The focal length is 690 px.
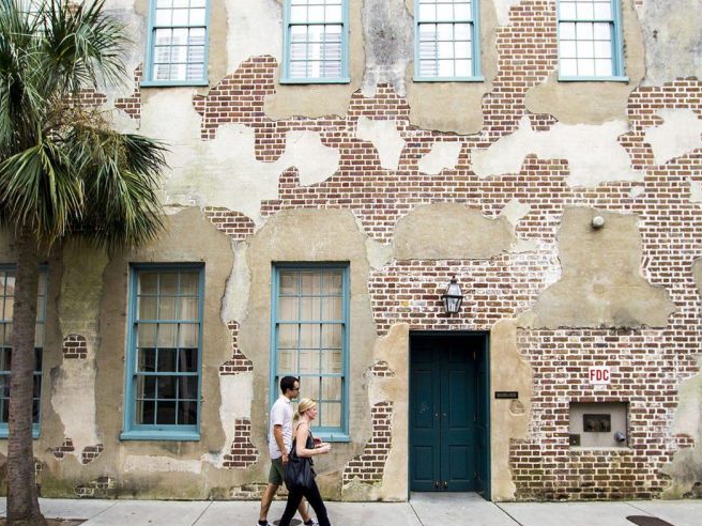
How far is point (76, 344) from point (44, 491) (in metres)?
2.02

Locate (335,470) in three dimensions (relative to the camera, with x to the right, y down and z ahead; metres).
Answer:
(-0.21, 2.81, 9.42)

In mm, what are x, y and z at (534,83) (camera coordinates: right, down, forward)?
(2658, -2597, 9971)

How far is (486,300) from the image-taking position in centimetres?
969

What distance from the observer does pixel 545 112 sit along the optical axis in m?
9.94

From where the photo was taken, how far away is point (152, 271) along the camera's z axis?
10.2 m

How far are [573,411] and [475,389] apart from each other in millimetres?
1361

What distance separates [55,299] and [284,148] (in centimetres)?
392

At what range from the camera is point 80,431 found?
9.70 m

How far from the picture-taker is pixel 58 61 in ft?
26.6

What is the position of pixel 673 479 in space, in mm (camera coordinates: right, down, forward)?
(4368, 2932, 9355)

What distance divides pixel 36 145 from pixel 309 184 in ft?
12.0

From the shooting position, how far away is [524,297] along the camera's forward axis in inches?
381

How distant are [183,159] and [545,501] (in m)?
6.94

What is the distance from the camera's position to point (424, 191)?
32.4ft

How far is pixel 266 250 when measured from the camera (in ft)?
32.4

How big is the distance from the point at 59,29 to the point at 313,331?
500cm

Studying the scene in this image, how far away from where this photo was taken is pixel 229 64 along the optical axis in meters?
10.2
